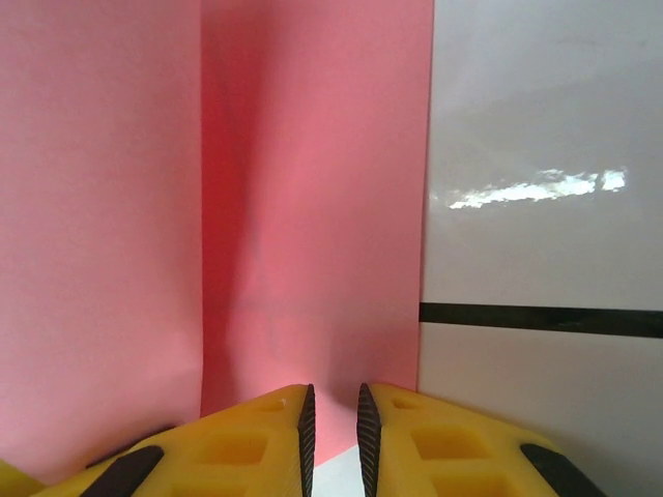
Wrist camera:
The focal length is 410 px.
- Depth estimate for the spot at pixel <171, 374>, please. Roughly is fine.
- About 9 cm.
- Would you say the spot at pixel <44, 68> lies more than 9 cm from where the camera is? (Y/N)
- N.
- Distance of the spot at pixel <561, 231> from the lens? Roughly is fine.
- About 6 cm.
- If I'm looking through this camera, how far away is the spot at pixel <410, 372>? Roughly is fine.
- About 8 cm.
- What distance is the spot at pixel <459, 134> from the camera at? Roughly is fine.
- About 7 cm.
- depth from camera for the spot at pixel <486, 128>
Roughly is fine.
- About 6 cm.
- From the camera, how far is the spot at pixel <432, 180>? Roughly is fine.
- About 7 cm.
